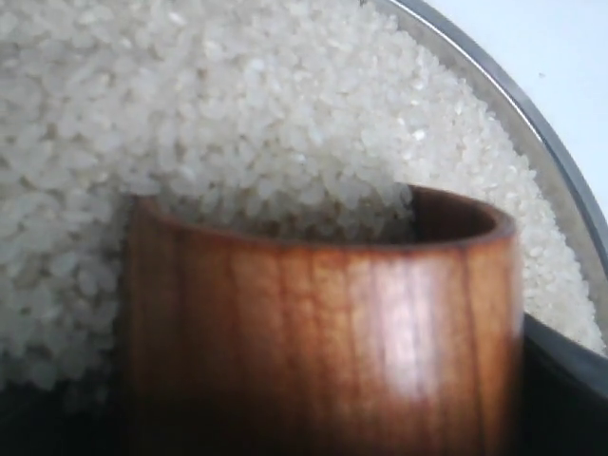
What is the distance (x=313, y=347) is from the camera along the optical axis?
0.206ft
